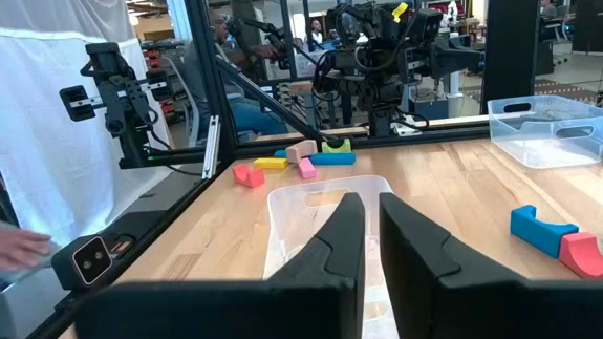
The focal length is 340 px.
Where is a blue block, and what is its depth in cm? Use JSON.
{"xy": [541, 234], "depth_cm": 36.4}
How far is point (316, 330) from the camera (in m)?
0.038
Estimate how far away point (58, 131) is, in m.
1.824
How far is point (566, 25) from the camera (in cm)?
420.0
